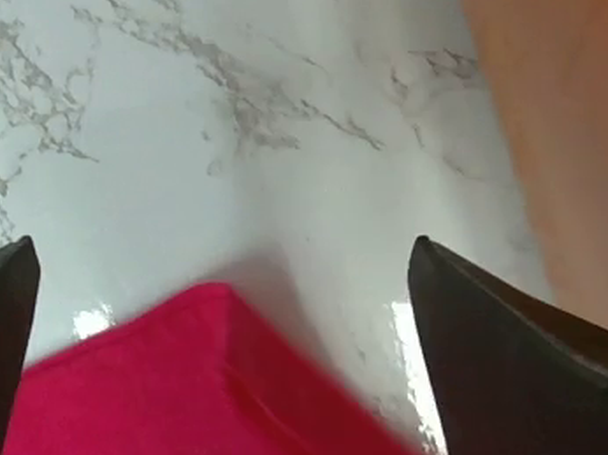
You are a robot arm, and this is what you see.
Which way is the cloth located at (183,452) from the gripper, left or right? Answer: left
